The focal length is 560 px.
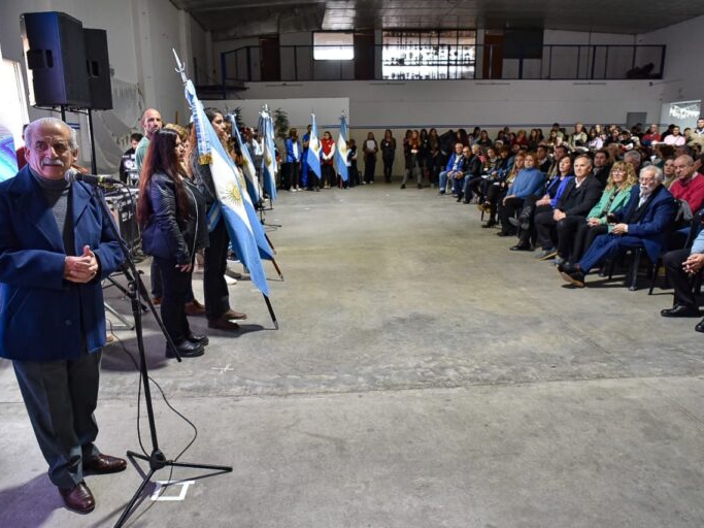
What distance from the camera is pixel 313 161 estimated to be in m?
12.5

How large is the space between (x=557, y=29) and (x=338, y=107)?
8.76 meters

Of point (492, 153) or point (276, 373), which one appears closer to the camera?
point (276, 373)

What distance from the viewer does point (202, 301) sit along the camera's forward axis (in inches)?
190

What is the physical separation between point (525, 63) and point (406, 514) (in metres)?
19.3

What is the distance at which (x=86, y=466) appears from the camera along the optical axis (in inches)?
91.4

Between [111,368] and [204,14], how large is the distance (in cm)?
1457

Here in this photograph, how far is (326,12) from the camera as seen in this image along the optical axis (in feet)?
52.3

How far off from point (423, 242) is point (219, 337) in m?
3.74

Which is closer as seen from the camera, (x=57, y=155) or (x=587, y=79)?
(x=57, y=155)

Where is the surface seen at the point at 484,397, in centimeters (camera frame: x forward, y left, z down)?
(298, -71, 71)

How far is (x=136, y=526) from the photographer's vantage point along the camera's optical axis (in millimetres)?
2026

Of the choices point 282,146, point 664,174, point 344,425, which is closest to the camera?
point 344,425

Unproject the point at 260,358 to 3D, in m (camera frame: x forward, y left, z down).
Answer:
(3.51, 0.58, 0.60)

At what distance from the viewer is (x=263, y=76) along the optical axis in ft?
61.4

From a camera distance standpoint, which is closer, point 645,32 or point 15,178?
point 15,178

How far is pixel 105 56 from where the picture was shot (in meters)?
5.99

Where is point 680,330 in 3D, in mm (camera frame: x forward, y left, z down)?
(3966, -2316, 469)

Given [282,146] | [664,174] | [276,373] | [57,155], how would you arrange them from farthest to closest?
1. [282,146]
2. [664,174]
3. [276,373]
4. [57,155]

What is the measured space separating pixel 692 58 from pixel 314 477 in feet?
61.4

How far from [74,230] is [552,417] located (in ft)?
7.60

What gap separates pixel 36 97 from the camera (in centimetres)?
505

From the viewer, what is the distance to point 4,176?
11.7ft
